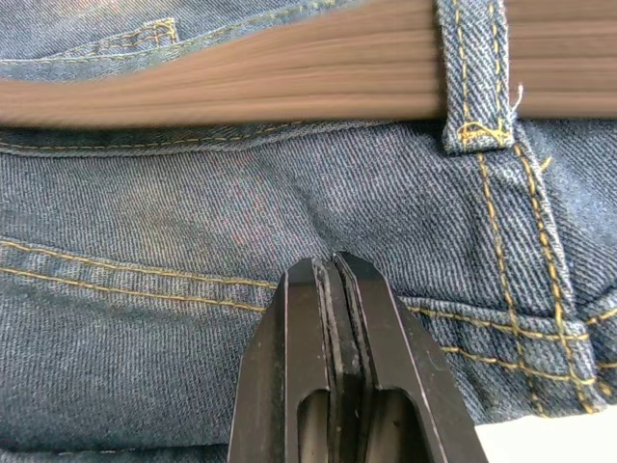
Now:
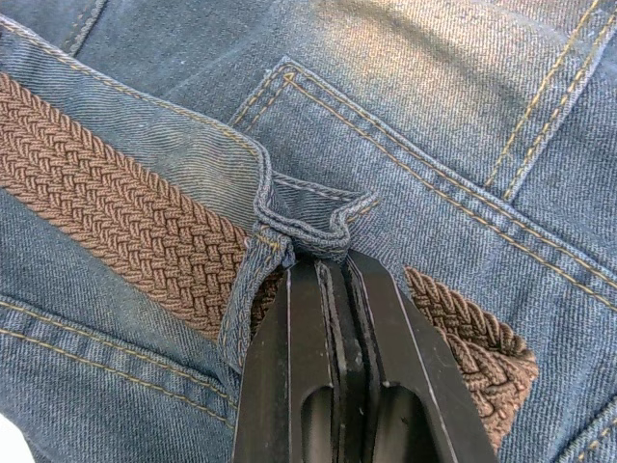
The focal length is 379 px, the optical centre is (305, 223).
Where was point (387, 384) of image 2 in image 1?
on the gripper
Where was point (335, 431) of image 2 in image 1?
on the gripper
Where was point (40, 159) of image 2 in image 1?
out of view
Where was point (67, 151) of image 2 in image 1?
out of view
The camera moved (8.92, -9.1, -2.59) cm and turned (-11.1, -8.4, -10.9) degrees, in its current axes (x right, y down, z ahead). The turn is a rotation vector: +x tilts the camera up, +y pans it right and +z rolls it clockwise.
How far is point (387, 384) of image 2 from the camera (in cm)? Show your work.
Match in image 1: it moves with the camera, so can't triangulate
Estimated depth: about 5.6 cm
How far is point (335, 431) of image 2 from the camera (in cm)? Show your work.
Match in image 1: it moves with the camera, so can't triangulate
Estimated depth: about 6.1 cm
